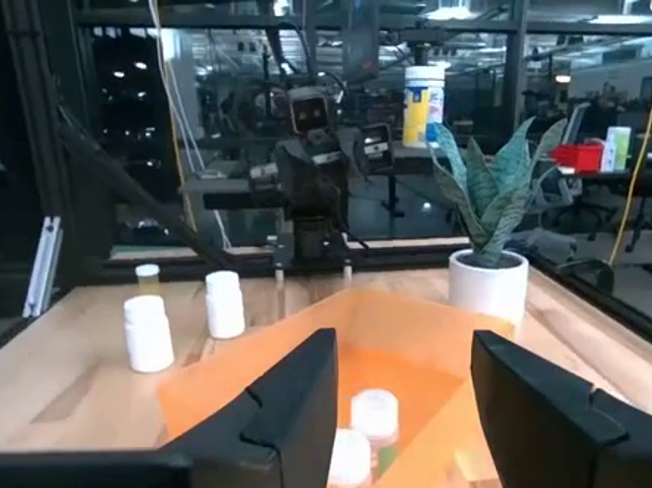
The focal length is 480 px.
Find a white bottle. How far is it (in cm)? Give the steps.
Position in the image: (225, 296)
Edge pixels: (206, 306), (241, 303)
Size in pixels = √((241 - 206)² + (306 - 303)²) = 35 px
Real size ≈ 3.9 cm
Distance = focal length × real size / size in pixels = 480 × 3.9 / 35 = 53.5 cm
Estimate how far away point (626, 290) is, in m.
2.759
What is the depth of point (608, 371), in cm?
47.0
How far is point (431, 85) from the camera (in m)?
1.255
